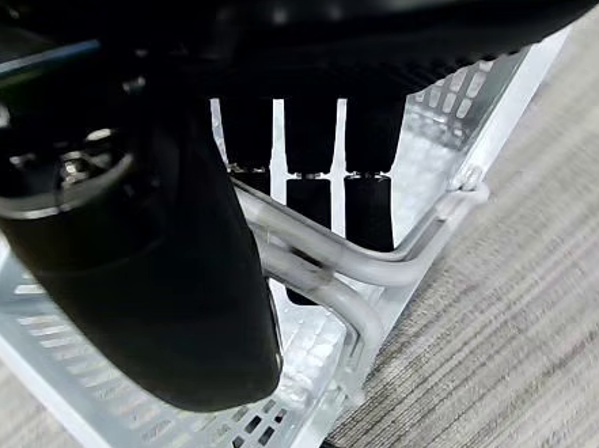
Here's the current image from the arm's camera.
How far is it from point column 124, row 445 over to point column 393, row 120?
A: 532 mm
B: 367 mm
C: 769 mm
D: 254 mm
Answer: D: 254 mm
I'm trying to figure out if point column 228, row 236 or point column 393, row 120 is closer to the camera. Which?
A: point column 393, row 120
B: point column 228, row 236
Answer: B: point column 228, row 236
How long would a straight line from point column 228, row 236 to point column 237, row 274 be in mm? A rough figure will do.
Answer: 7 mm
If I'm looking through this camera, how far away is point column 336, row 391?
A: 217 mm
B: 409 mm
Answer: A: 217 mm
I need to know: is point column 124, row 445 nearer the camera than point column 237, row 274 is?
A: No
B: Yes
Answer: A: No
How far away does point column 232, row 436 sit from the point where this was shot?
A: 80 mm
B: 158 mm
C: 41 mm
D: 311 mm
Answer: D: 311 mm
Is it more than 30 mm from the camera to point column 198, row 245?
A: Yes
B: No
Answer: A: Yes
